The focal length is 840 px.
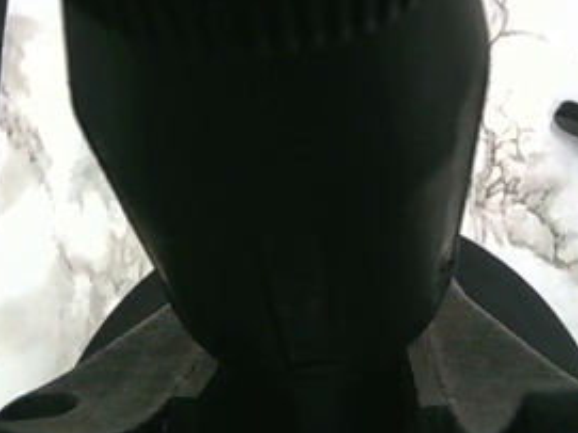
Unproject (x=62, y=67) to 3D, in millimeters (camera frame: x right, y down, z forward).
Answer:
(-94, -63, 356)

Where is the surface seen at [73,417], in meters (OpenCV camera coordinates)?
(-0.017, 0.016, 0.072)

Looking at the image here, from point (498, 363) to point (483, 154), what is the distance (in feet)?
0.80

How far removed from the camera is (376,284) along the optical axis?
76 millimetres

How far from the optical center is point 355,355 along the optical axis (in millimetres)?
87

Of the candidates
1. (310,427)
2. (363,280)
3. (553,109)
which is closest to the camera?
(363,280)

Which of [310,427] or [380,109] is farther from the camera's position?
[310,427]

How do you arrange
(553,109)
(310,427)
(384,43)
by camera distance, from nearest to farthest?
(384,43) < (310,427) < (553,109)

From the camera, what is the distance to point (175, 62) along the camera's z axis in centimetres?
5.4

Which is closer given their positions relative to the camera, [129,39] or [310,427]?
[129,39]

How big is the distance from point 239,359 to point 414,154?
0.112 ft

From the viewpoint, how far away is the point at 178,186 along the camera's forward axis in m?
0.06

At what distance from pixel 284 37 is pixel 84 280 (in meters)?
0.29

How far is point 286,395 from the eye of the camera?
0.09m

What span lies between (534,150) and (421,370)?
247 millimetres

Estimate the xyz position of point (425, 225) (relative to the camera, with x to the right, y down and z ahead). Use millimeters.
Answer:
(12, 1, 72)

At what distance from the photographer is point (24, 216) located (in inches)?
13.51

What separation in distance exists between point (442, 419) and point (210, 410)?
0.03 meters

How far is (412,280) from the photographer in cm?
7.9

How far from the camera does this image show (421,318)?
0.293 feet

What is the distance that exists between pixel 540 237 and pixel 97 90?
271 millimetres

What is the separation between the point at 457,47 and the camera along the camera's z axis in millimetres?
58
